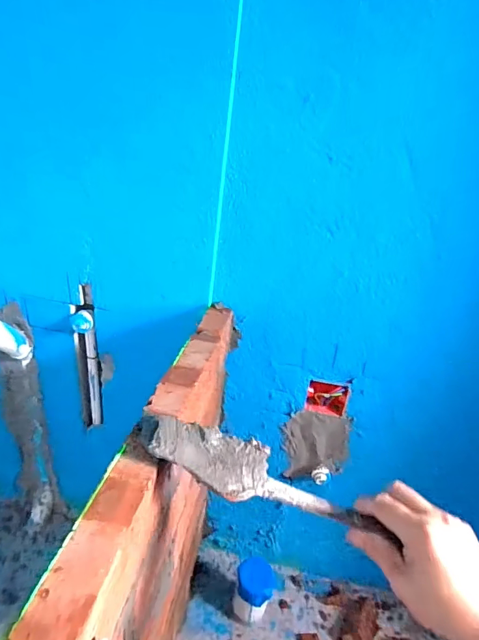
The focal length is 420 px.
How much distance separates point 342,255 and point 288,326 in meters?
0.157

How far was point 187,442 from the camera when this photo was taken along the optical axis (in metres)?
0.430

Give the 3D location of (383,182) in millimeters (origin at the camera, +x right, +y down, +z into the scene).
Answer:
(215, -206, 627)

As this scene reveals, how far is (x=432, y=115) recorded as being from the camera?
0.583m

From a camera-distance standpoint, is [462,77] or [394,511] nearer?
[394,511]

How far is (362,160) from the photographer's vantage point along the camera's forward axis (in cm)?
61.8

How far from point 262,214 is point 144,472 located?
44.0 cm

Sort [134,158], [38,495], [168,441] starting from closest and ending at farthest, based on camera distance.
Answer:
1. [168,441]
2. [134,158]
3. [38,495]

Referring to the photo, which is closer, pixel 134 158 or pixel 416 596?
pixel 416 596

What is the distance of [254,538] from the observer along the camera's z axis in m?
1.021

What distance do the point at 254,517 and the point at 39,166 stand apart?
0.894 m

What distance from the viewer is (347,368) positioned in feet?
2.545

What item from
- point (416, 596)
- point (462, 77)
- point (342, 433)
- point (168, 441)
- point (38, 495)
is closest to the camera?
point (416, 596)

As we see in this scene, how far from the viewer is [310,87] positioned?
0.591 meters

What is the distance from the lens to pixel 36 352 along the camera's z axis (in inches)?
35.30

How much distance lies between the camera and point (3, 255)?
792 millimetres

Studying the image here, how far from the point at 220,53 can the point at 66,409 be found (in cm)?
77.1

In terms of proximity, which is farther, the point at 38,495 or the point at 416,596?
the point at 38,495

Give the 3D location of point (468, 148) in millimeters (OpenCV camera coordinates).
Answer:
(330, -247, 604)

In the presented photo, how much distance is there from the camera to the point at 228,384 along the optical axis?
2.681 ft

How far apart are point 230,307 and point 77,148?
1.222 ft

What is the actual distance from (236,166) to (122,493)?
1.626 feet

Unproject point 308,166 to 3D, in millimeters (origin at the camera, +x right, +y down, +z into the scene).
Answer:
(105, -233, 637)
